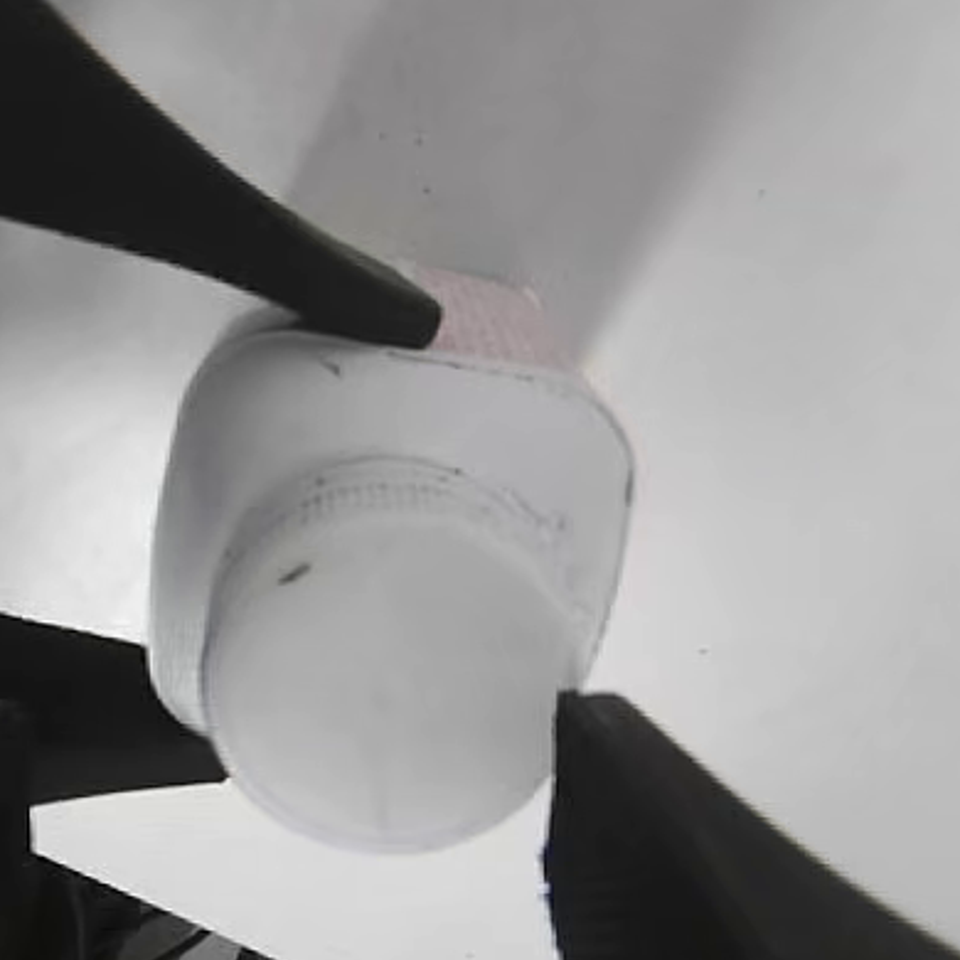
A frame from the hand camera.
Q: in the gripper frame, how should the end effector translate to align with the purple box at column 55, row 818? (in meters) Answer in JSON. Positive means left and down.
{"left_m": null, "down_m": null}
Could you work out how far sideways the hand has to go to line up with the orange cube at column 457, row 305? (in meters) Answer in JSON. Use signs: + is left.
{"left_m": null}
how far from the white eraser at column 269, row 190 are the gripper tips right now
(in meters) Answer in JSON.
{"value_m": null}
